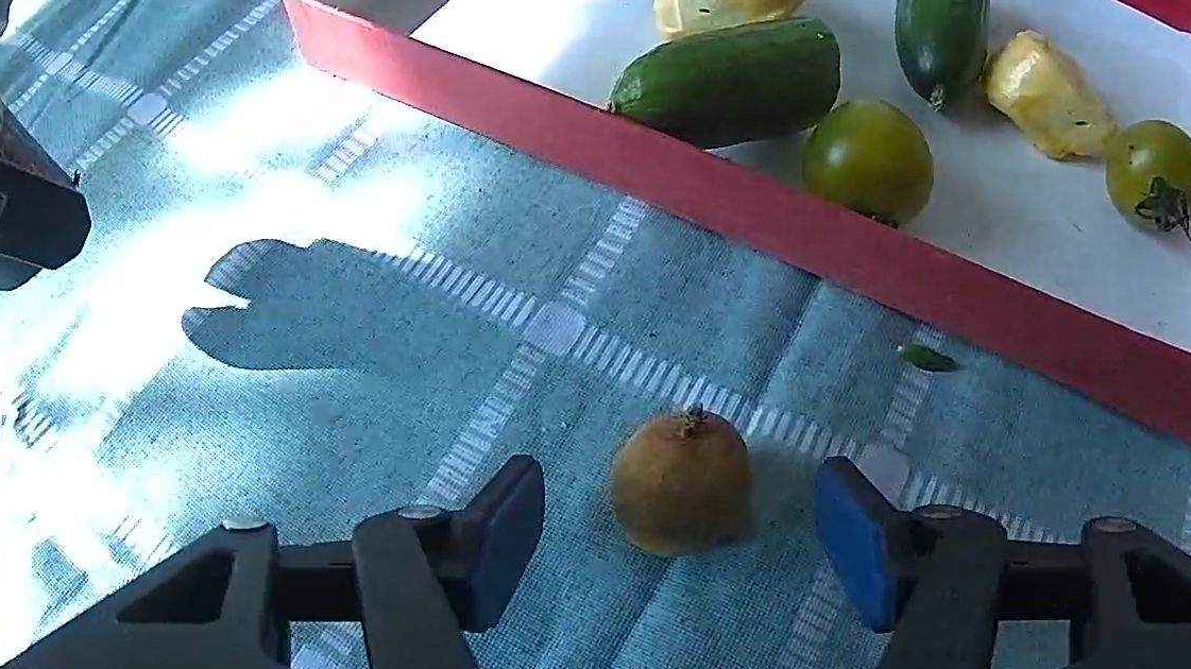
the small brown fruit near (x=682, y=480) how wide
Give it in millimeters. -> 29
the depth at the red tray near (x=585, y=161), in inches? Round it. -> 8
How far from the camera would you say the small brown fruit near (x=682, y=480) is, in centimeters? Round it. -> 16
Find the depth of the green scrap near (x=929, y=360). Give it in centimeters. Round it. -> 20
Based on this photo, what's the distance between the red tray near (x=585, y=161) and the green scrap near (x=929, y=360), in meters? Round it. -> 0.11
